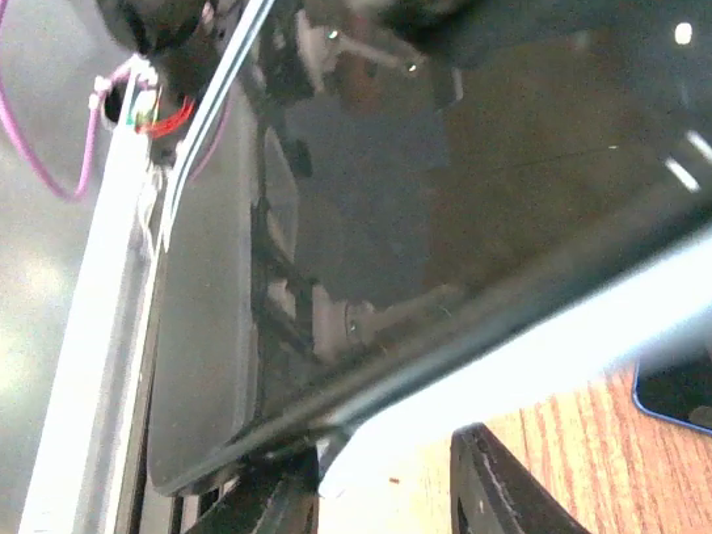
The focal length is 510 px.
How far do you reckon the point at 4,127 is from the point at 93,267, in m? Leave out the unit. 0.221
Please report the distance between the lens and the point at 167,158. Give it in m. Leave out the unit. 0.469
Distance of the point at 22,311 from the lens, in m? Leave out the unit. 0.432
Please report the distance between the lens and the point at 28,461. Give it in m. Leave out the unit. 0.375
